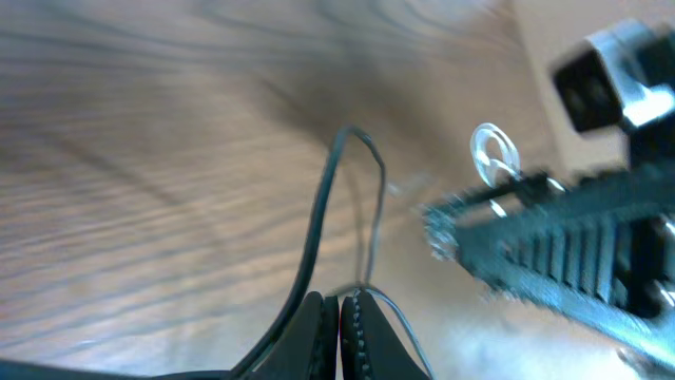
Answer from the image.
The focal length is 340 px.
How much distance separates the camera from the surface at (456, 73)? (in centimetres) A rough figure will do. Maybe 53 cm.
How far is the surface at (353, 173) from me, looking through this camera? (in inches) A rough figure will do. About 14 in from the camera.
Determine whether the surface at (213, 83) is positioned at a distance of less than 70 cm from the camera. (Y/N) Y.
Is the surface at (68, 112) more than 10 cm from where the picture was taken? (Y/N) Y.
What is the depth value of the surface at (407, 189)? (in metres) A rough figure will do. I'd estimate 0.40 m.
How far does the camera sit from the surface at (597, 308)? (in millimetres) The depth is 114 mm.
